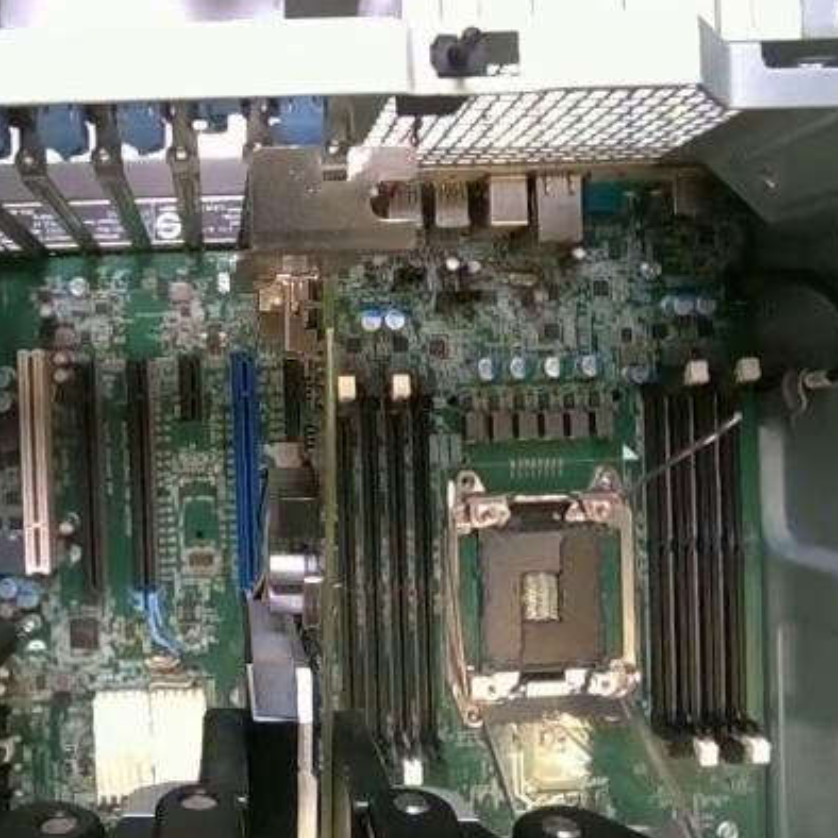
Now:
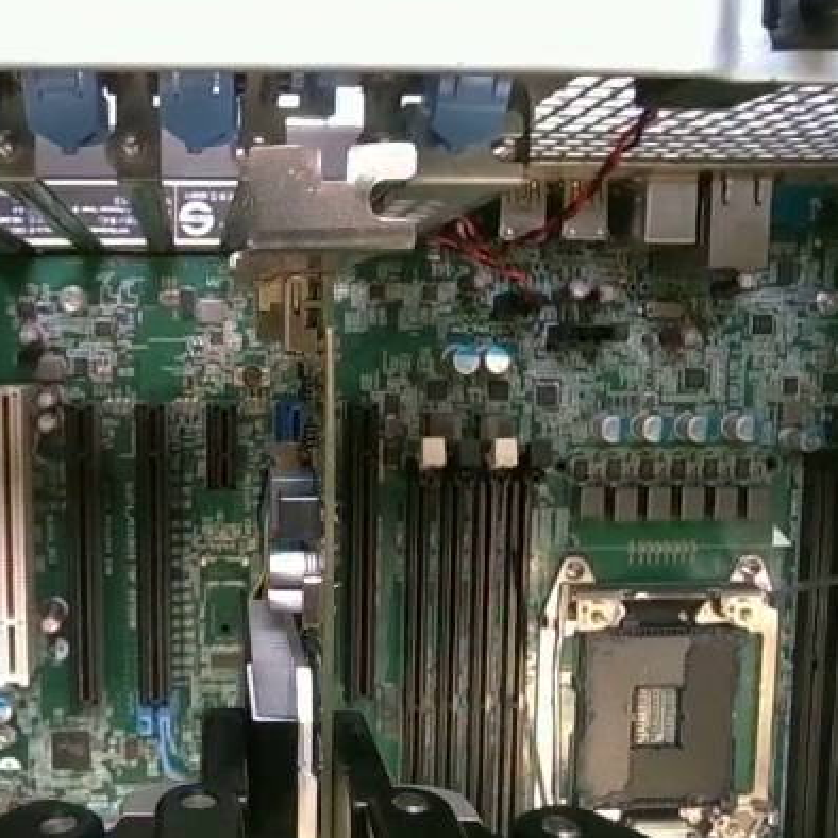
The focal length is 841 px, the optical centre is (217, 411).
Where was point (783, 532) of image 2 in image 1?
[631, 448]
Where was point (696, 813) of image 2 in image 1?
[577, 674]
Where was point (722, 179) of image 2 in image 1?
[543, 177]
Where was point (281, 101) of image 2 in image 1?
[194, 125]
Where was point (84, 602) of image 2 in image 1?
[91, 516]
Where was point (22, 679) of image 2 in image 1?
[45, 569]
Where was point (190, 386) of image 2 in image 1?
[167, 348]
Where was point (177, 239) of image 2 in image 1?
[154, 240]
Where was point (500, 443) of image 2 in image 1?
[397, 378]
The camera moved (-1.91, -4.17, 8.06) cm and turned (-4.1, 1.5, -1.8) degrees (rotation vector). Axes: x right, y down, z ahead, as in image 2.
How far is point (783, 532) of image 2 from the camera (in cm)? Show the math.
In image 1: (631, 448)
Lens distortion: too large to triangulate
Estimated depth ~ 25.7 cm
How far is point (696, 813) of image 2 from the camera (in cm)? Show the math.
In image 1: (577, 674)
Lens distortion: small
Corrected for the turn = (577, 674) rotated by (4.1, -1.5, 1.8) degrees = (537, 617)
Parallax in y = 617 - 813 = -196 px
Pixels from centre = 617 - 411 = 206 px
Depth = (focal length * move down - pixels from centre * move ahead) / parallax = (841 * (-4.17) - 206 * 8.06) / (-196) = (-3506.97 - 1660.36) / (-196) = -5167.33 / (-196) = 26.4 cm
